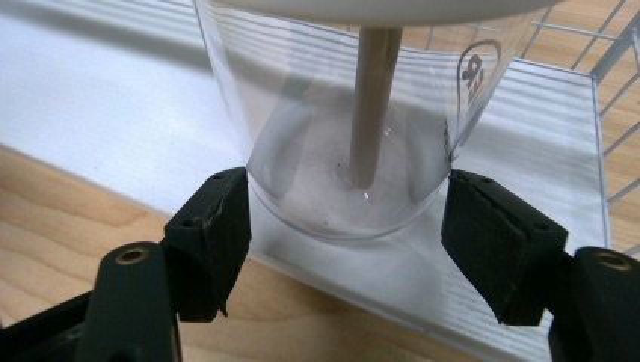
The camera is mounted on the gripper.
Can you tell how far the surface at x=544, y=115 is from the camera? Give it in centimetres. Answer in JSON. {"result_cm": 15.1}
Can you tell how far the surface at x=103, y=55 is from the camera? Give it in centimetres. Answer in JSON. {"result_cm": 18.6}
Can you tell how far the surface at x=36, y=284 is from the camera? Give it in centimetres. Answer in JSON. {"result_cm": 12.6}
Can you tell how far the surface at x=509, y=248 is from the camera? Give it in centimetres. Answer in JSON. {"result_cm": 7.0}
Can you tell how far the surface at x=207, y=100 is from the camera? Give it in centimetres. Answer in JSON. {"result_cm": 16.1}
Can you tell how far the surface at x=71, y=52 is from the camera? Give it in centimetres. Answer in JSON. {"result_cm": 18.9}
